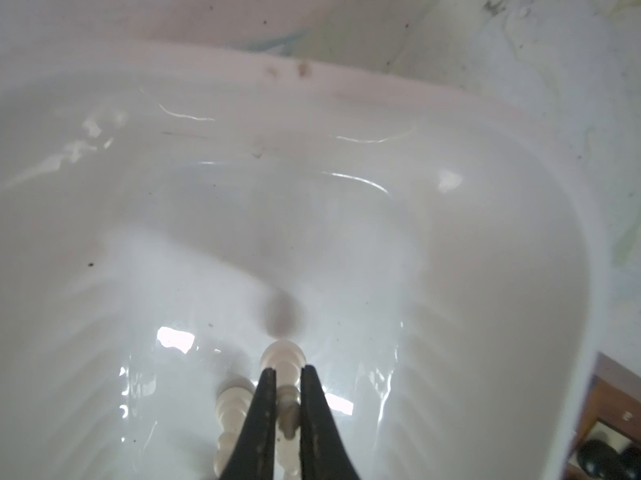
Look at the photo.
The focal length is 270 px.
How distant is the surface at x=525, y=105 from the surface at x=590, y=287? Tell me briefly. The Euclidean distance from the surface at x=590, y=287 to the surface at x=525, y=105 measures 9.4 centimetres.
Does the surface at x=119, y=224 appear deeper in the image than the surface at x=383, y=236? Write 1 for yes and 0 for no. 0
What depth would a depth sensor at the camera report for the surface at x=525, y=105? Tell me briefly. The estimated depth of the surface at x=525, y=105 from the camera is 13.3 centimetres.
